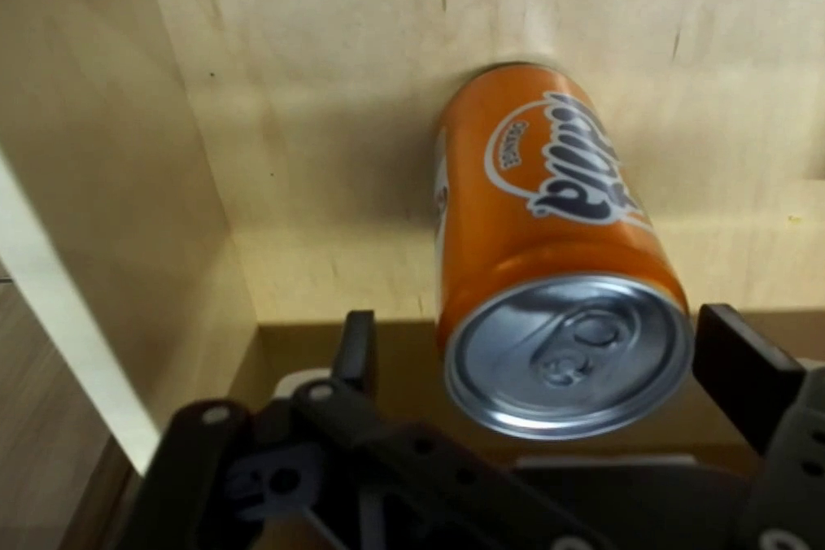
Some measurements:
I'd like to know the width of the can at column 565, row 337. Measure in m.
Close to 0.05 m.

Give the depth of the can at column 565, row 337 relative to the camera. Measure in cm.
Roughly 13 cm.

